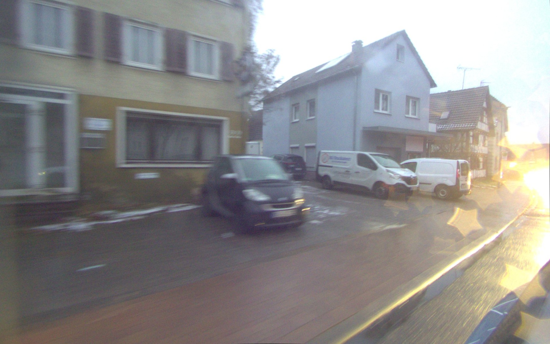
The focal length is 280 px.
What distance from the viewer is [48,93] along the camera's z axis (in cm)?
672

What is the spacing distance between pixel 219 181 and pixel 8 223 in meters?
3.93

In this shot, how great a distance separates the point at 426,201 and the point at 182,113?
9691 mm

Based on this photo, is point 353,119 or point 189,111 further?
point 353,119

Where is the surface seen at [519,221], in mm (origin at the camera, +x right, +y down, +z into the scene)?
(7186, 1471, 8238)

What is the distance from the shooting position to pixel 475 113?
83.3ft

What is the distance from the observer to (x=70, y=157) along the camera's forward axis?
6.91m

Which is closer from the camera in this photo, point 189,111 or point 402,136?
point 189,111

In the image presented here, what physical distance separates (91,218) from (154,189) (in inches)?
86.7

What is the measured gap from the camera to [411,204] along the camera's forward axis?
10.3 m

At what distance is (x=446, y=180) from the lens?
12.5 meters

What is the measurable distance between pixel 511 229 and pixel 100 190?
35.0 ft

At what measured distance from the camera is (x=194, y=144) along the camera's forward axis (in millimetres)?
9378

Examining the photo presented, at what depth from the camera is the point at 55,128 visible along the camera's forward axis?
837cm

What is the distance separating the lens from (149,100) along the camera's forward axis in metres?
8.25

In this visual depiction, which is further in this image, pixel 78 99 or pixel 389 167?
pixel 389 167

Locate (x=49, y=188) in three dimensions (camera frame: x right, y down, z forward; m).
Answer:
(-5.25, 0.45, 6.75)

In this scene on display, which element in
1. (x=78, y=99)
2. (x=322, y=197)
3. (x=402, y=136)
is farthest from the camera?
(x=402, y=136)

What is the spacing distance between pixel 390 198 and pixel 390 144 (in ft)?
20.0

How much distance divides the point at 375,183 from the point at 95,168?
1019 centimetres

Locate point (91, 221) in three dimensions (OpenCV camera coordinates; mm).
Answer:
(-3675, 1029, 5807)

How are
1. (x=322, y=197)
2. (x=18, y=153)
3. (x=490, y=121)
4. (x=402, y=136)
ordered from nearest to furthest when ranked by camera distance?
(x=18, y=153)
(x=322, y=197)
(x=402, y=136)
(x=490, y=121)

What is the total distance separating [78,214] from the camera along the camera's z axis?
5903 mm
